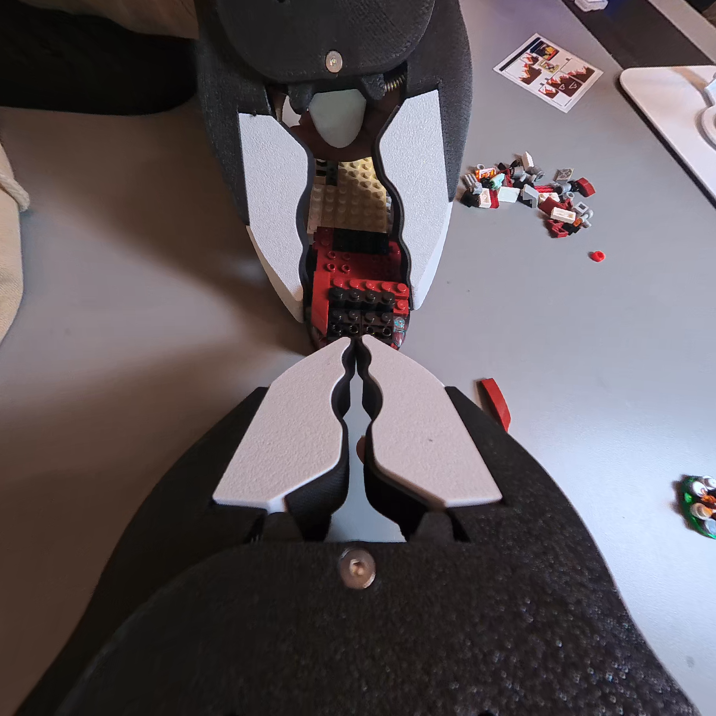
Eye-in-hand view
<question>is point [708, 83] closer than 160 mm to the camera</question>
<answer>No.</answer>
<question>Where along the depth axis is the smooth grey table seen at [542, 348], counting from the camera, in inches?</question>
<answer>Roughly 7.6 in from the viewpoint.</answer>
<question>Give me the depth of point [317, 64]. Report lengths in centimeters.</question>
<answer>10.7 cm or so.</answer>
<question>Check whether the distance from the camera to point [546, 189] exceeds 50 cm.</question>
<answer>No.</answer>
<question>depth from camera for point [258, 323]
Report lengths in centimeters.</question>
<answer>Depth: 17.7 cm.</answer>
